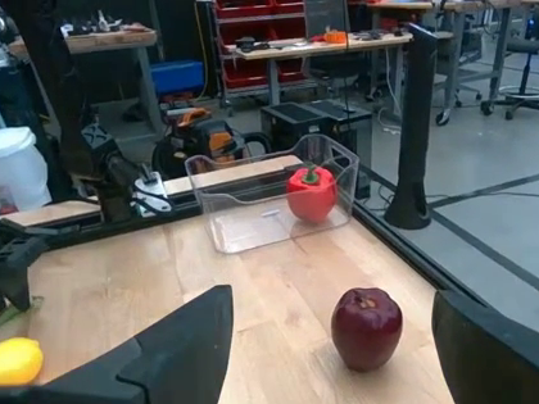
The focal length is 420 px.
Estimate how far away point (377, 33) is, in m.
3.553
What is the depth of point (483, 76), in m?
3.738
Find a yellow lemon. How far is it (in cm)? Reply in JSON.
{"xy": [9, 366], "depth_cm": 41.1}
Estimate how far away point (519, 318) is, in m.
1.657
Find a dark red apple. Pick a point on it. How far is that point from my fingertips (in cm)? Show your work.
Where the fingertips would meet: pixel (341, 303), depth ≈ 10.9 cm
Dark red apple: pixel (366, 321), depth ≈ 39.0 cm
Forward = object depth − fingertip depth = 39.0 − 10.9 = 28.1 cm
Right of the fingertips ≈ 5.1 cm
Down from the fingertips ≈ 6.5 cm
Distance = √(forward² + right² + down²) = √(28.1² + 5.1² + 6.5²) = 29.3 cm
